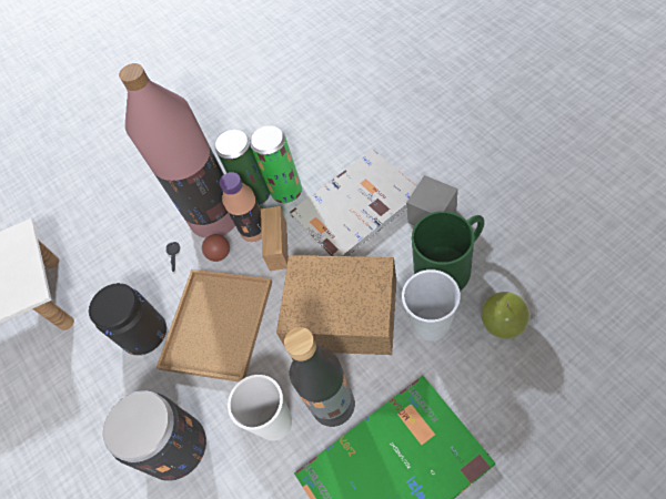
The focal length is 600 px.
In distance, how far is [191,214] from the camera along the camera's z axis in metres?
0.917

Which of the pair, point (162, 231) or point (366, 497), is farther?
point (162, 231)

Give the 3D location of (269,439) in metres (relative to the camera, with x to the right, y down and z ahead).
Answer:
(-0.083, 0.249, 0.786)

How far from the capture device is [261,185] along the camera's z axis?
37.73 inches

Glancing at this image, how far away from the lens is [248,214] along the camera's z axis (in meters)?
0.897

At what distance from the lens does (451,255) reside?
88.8 cm

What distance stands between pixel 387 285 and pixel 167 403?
1.030 feet

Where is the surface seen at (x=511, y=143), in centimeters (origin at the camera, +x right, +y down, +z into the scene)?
(29.5, -17.5, 98.1)

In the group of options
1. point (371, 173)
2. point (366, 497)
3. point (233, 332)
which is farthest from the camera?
point (371, 173)

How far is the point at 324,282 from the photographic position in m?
0.824

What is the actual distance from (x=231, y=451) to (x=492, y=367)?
365 millimetres

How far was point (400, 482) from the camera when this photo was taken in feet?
2.405

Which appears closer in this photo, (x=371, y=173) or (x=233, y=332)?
(x=233, y=332)

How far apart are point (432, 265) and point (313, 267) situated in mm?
166

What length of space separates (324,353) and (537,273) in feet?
1.215

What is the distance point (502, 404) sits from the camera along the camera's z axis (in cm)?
77.1

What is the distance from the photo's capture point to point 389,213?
93.1 centimetres
